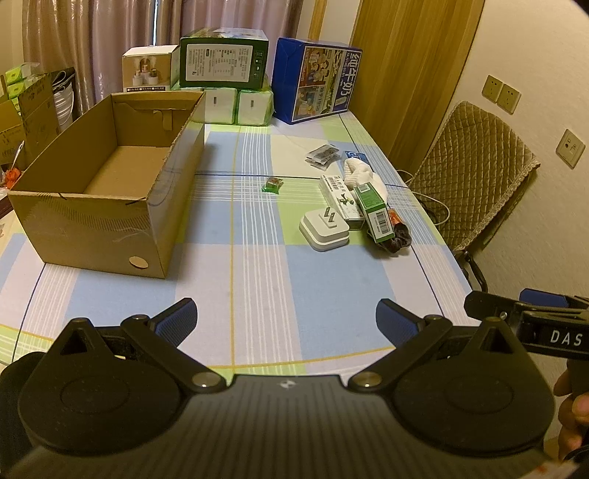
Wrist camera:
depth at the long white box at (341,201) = 45.7cm
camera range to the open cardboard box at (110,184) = 42.3cm
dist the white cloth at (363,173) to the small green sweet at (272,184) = 16.8cm
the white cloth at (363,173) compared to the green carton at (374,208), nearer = the green carton
